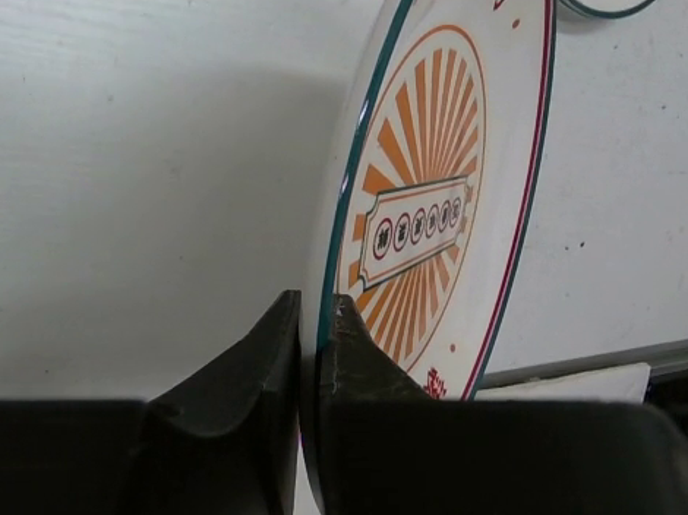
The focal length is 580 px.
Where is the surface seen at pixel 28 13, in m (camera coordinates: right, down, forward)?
(-0.128, -0.099, 0.227)

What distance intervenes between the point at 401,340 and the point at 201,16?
0.572ft

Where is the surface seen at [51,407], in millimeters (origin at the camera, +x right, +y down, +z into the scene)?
(-18, 9, 34)

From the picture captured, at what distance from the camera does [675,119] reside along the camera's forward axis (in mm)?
461

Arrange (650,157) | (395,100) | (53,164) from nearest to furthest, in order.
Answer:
1. (395,100)
2. (53,164)
3. (650,157)

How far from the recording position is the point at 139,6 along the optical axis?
0.25 meters

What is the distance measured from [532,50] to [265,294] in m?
0.18

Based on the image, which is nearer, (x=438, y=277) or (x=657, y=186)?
(x=438, y=277)

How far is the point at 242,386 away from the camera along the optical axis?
0.279 feet

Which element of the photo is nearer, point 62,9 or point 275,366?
point 275,366

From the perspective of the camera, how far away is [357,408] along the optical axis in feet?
0.11

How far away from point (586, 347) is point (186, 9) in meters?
0.39

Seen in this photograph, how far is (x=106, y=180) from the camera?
257 mm

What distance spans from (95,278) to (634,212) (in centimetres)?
40.3

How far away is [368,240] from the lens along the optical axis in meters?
0.16

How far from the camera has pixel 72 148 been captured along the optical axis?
0.812ft

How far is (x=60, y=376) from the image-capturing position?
268 millimetres

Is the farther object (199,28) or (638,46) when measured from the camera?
(638,46)

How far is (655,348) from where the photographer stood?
52.7 centimetres

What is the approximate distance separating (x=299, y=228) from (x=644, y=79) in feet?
0.99

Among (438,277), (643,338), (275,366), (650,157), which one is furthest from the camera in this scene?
(643,338)

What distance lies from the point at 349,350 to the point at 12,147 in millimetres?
204

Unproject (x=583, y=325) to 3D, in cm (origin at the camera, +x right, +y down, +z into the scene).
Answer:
(19.2, 5.4, 46.2)
